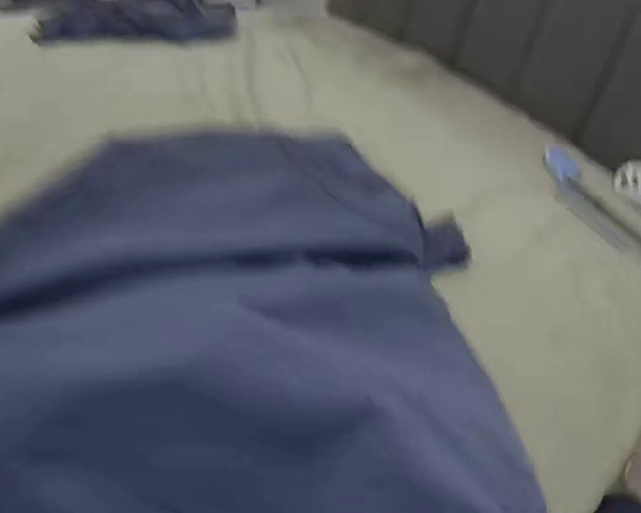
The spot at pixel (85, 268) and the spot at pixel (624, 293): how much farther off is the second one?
20.3 centimetres
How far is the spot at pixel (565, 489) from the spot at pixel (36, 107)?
51.7 centimetres
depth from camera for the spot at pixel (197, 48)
62.8 centimetres
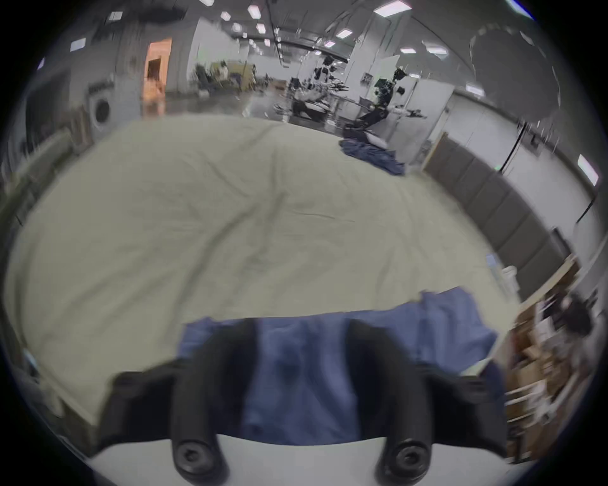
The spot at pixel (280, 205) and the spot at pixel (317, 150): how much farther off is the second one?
29.4 centimetres
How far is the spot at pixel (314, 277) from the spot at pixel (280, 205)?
15.9 centimetres
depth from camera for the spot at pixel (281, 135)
67.2 centimetres
